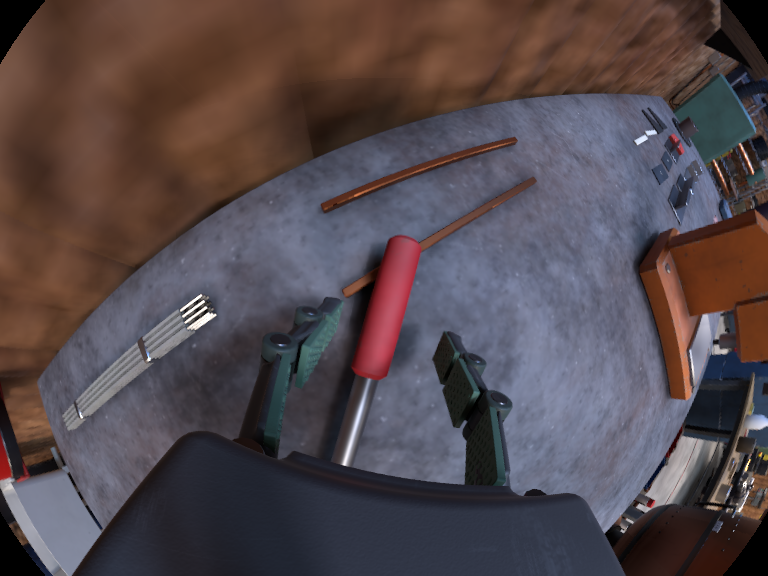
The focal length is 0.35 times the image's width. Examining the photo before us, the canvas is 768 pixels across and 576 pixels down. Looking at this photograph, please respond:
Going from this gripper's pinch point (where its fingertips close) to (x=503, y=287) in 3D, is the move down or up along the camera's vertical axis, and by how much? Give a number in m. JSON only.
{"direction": "up", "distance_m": 0.036}

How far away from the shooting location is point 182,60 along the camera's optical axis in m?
0.099

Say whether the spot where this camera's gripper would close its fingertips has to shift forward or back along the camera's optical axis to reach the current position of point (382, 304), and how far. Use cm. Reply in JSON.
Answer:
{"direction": "forward", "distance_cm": 2.2}

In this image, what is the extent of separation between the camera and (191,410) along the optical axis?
0.648 feet

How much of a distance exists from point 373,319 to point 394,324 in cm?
1.5

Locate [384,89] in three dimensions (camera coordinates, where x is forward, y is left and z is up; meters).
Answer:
(0.253, -0.001, 0.232)

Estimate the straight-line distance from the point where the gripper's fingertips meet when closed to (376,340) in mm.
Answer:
19

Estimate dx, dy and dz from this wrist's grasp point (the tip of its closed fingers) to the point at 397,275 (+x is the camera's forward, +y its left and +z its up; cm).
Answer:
(2.6, -0.7, 4.4)

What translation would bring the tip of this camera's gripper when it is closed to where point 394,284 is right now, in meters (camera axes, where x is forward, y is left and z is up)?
(0.025, -0.004, 0.038)

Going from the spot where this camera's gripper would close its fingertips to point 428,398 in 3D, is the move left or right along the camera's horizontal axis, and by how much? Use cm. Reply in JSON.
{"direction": "right", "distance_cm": 3.7}

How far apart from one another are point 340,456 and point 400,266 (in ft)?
0.493

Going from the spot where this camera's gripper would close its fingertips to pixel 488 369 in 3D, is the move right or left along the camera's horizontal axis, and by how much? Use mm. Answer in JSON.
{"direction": "right", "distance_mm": 96}

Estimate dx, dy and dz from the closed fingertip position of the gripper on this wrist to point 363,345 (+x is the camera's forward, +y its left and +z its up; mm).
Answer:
(19, 18, -6)

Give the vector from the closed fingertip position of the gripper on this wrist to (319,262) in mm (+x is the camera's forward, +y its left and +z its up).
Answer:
(69, 61, 58)

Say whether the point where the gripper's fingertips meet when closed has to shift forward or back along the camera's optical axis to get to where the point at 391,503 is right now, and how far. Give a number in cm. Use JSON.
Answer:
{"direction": "back", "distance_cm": 13.2}

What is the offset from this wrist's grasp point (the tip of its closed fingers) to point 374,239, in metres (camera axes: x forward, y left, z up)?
(0.078, 0.012, 0.080)

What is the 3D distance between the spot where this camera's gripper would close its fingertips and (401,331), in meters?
0.067

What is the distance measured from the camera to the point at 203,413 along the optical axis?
0.652ft

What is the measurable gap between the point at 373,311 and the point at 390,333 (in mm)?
20

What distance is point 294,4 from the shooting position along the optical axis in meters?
0.109
